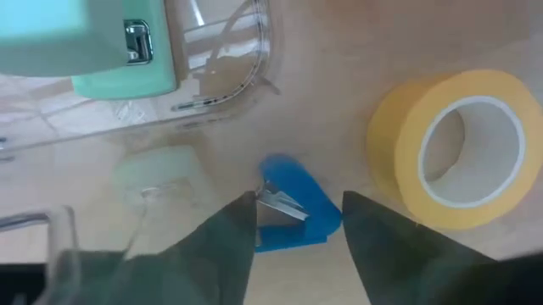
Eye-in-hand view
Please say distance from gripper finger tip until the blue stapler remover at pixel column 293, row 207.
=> The straight-line distance between the gripper tips and the blue stapler remover at pixel column 293, row 207 is 0.003 m.
